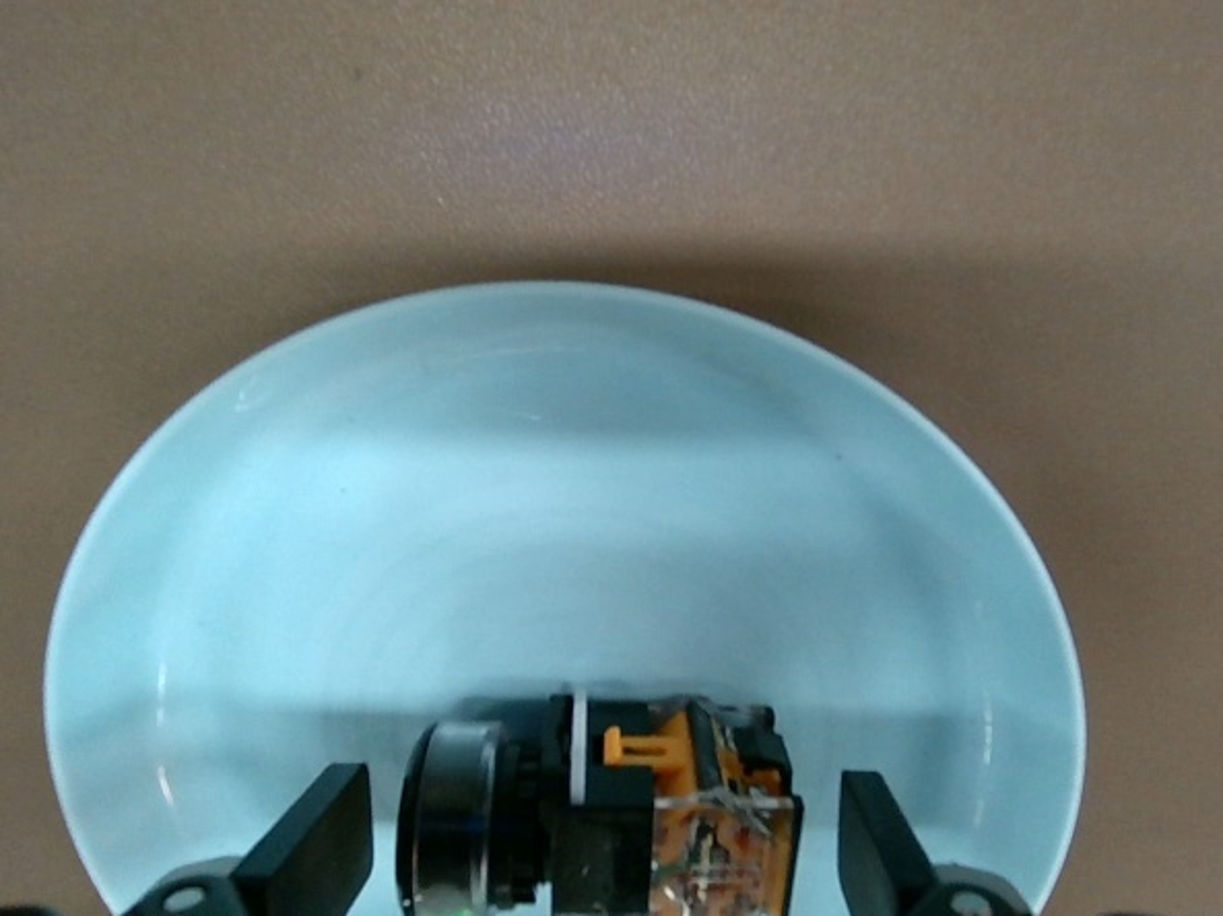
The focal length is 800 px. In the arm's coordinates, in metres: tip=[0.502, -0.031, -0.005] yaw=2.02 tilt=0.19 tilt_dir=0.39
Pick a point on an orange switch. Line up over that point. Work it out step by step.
Orange switch: at (619, 826)
Where the gripper would land: (612, 789)
Gap right in the picture ≈ 0.003 m
Gap up in the picture ≈ 0.016 m, ignoring height (the point only appears below the landing spot because of the viewpoint)
Picture right, in the arm's axes = (cos(yaw), sin(yaw)) = (cos(2.02), sin(2.02)) = (-0.434, 0.901)
Picture up, in the arm's axes = (-sin(yaw), cos(yaw)) = (-0.901, -0.434)
Move = gap right · picture right + gap up · picture up = 0.003 · (-0.434, 0.901) + 0.016 · (-0.901, -0.434) = (-0.016, -0.004) m
Target = tip + move = (0.502, -0.031) + (-0.016, -0.004) = (0.486, -0.035) m
Length of the move = √((-0.016)² + (-0.004)²) = 0.016 m
Already lined up (within 0.02 m)? 0.016 < 0.02, so yes
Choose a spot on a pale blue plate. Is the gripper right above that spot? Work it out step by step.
Pale blue plate: at (557, 516)
Where the gripper would land: (612, 789)
Gap right in the picture ≈ -0.008 m
Gap up in the picture ≈ 0.059 m
Picture right, in the arm's axes = (cos(yaw), sin(yaw)) = (cos(2.02), sin(2.02)) = (-0.434, 0.901)
Picture up, in the arm's axes = (-sin(yaw), cos(yaw)) = (-0.901, -0.434)
Move = gap right · picture right + gap up · picture up = -0.008 · (-0.434, 0.901) + 0.059 · (-0.901, -0.434) = (-0.050, -0.033) m
Target = tip + move = (0.502, -0.031) + (-0.050, -0.033) = (0.452, -0.064) m
Length of the move = √((-0.050)² + (-0.033)²) = 0.060 m
Lined up (within 0.02 m)? 0.060 ≥ 0.02, so no
